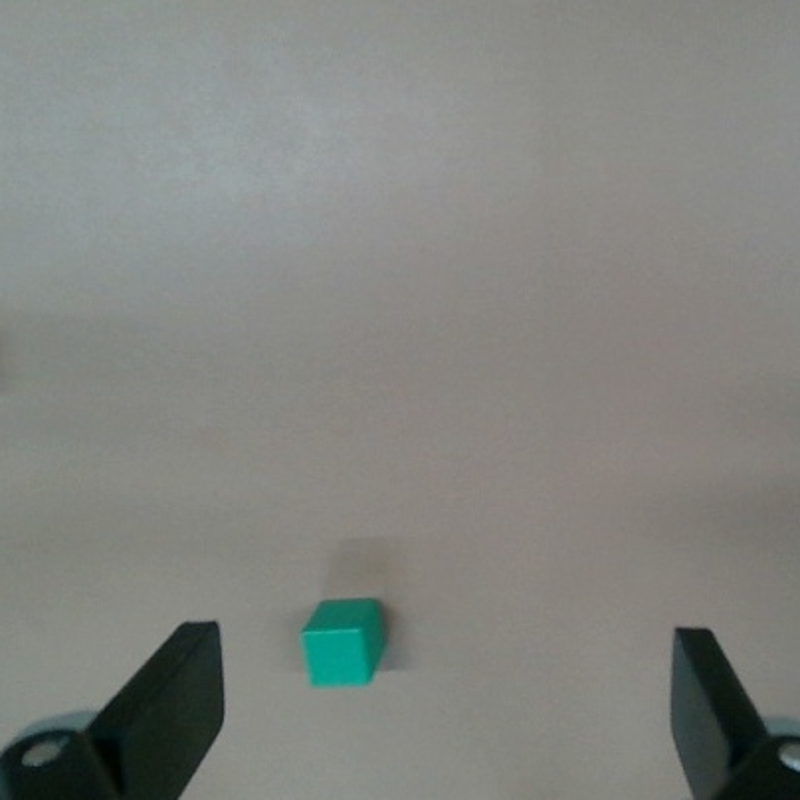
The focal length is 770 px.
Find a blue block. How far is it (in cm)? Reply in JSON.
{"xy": [345, 632], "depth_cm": 57.8}
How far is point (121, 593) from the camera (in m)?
0.639
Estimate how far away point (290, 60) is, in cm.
55.0
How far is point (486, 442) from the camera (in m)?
0.590
